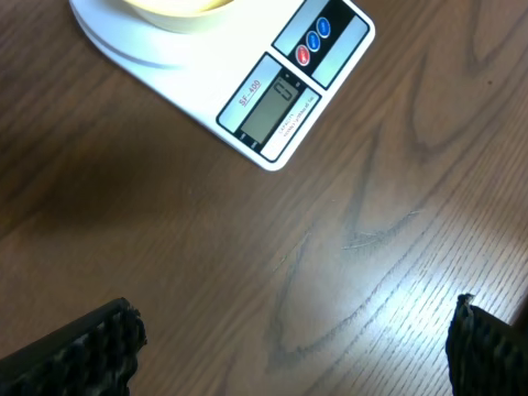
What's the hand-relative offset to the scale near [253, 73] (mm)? left by 34 millimeters, up by 38 millimeters and forward by 215 millimeters
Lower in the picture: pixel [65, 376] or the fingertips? pixel [65, 376]
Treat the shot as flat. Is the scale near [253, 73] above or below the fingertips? above
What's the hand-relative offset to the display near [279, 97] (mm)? left by 14 millimeters, up by 20 millimeters and forward by 212 millimeters
